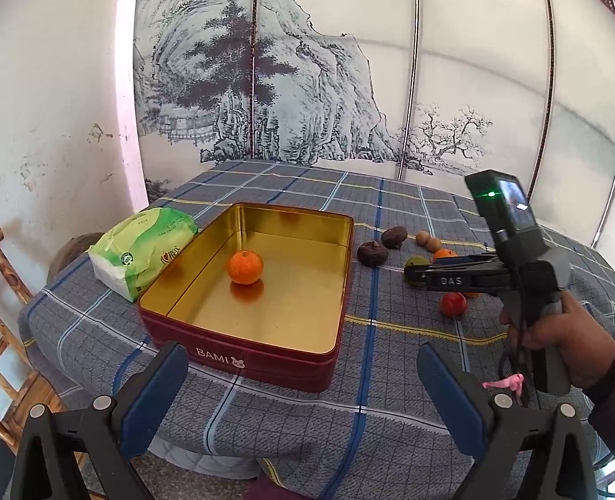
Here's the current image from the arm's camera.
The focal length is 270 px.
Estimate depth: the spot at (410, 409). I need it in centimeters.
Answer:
18.2cm
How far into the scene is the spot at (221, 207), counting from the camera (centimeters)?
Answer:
49.9cm
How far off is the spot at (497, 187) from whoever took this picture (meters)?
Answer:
0.178m
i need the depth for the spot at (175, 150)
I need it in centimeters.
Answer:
89.0cm
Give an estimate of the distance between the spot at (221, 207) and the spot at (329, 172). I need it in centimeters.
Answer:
35.3cm
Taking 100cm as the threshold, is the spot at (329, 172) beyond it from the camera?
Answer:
nope
